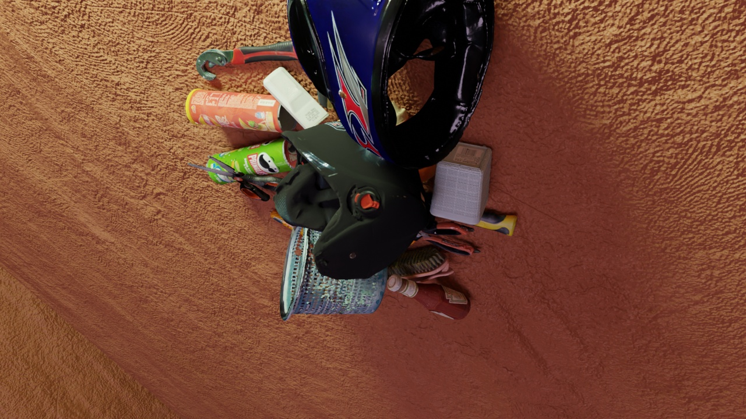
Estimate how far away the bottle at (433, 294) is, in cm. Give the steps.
Edge pixels: (387, 279), (469, 310)
Physical size parallel to the image plane ~ 18.6 cm
Size in the image = sqrt((469 - 387)**2 + (310 - 279)**2) = 88 px
Focal length ~ 530 px
Depth = focal length * physical size / size in the image = 530 * 18.6 / 88 = 112.0 cm
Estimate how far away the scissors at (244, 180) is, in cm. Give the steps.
Edge pixels: (188, 163), (274, 190)
Physical size parallel to the image plane ~ 18.5 cm
Size in the image = sqrt((274 - 188)**2 + (190 - 163)**2) = 90 px
Depth = focal length * physical size / size in the image = 530 * 18.5 / 90 = 108.9 cm
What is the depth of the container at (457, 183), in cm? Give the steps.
Edge pixels: (468, 143), (456, 221)
Physical size parallel to the image plane ~ 13.7 cm
Size in the image = sqrt((468 - 456)**2 + (221 - 143)**2) = 79 px
Depth = focal length * physical size / size in the image = 530 * 13.7 / 79 = 91.9 cm
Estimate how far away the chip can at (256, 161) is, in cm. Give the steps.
Edge pixels: (207, 172), (296, 155)
Physical size parallel to the image plane ~ 18.8 cm
Size in the image = sqrt((296 - 207)**2 + (172 - 155)**2) = 91 px
Depth = focal length * physical size / size in the image = 530 * 18.8 / 91 = 109.5 cm
